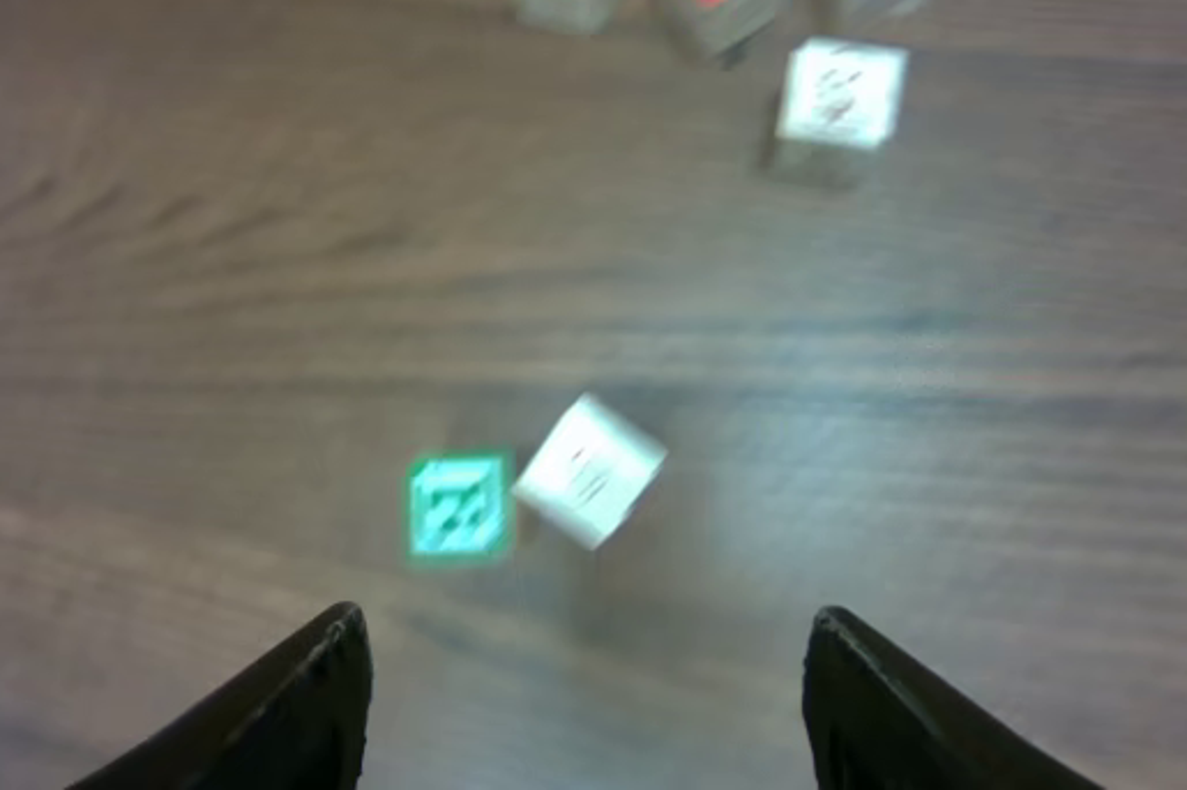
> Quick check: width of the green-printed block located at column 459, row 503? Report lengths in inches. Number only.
1.2
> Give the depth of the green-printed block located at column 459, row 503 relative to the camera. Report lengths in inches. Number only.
8.5
